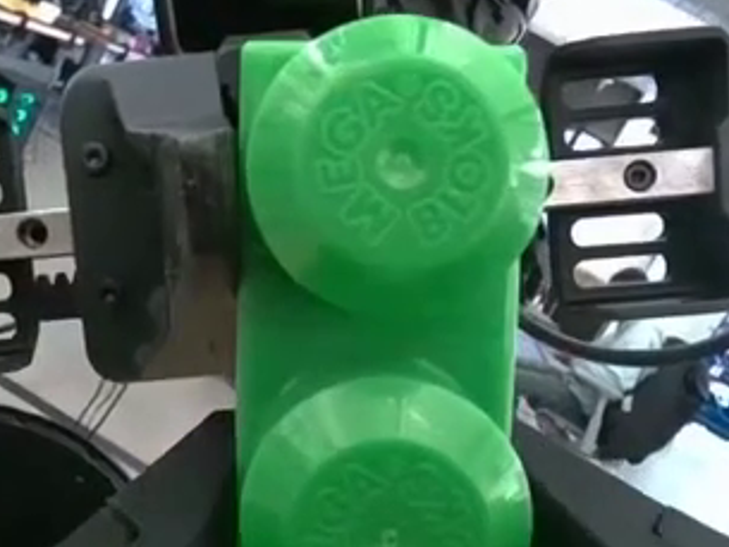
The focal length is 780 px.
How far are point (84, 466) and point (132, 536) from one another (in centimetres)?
52.6

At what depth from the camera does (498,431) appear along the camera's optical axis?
7.6 cm

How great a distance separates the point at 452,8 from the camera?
0.776 ft

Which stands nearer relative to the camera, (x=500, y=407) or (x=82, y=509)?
(x=500, y=407)

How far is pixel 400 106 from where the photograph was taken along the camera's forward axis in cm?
7.0

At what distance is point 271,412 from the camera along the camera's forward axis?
0.269 ft

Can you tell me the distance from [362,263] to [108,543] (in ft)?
0.110

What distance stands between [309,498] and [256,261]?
2.6 centimetres

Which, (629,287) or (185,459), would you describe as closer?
(185,459)

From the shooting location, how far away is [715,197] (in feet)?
0.526

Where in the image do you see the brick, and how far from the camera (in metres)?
[386, 330], 0.081 metres

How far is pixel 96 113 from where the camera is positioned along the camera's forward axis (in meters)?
0.138

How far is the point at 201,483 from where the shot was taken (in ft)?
0.261

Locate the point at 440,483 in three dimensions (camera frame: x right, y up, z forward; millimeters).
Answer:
(7, -19, 71)

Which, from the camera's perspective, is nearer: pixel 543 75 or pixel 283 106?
pixel 283 106

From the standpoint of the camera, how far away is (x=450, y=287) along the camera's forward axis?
77 millimetres

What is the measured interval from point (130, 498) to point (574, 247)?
0.120m

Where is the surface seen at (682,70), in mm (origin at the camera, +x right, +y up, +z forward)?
(64, 41, 166)
